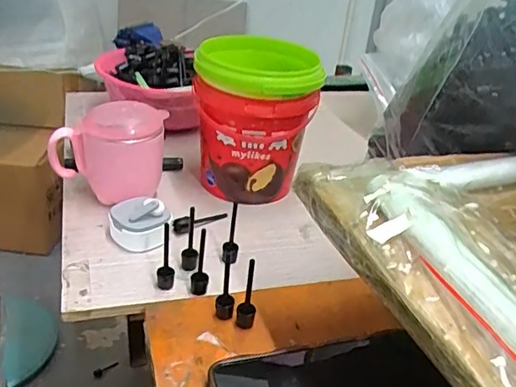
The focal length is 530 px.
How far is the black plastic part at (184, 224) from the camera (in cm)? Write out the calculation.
Endpoints: (172, 229), (227, 213)
Physical size ≈ 5.8 cm
Size in the image = √((227 - 172)² + (229 - 213)²) = 57 px
Depth = focal length · physical size / size in the image = 530 · 5.8 / 57 = 53.9 cm
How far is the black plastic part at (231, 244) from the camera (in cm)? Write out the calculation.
Endpoints: (233, 202), (233, 263)
Physical size ≈ 5.6 cm
Size in the image = 263 - 202 = 61 px
Depth = focal length · physical size / size in the image = 530 · 5.6 / 61 = 48.7 cm
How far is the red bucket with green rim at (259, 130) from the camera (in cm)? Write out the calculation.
Endpoints: (257, 36), (257, 205)
Physical size ≈ 19.0 cm
Size in the image = 205 - 36 = 169 px
Depth = focal length · physical size / size in the image = 530 · 19.0 / 169 = 59.6 cm
